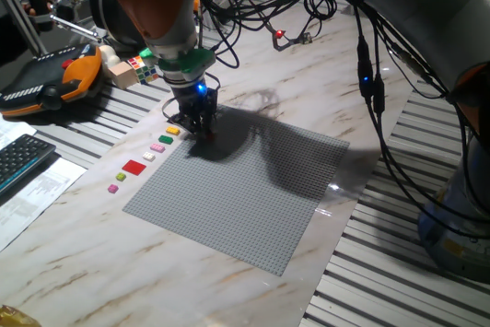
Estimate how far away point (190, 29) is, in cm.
80.4
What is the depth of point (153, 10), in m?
0.729
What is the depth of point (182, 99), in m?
0.910
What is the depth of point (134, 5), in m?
0.727
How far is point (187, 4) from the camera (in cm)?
76.4
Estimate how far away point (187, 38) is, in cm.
80.7
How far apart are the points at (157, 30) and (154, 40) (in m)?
0.029
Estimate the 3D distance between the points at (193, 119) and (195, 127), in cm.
2.2
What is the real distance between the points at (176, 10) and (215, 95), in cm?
26.9
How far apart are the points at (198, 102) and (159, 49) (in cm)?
17.7
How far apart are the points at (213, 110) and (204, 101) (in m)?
0.051
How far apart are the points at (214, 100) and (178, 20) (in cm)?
25.8
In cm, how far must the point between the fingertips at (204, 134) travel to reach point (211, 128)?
2.2
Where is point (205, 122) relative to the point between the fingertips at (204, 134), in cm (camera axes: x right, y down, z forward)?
0.6, -2.8, -1.6
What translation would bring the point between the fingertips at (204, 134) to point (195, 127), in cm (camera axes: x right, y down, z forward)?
-1.1, -1.2, -5.2
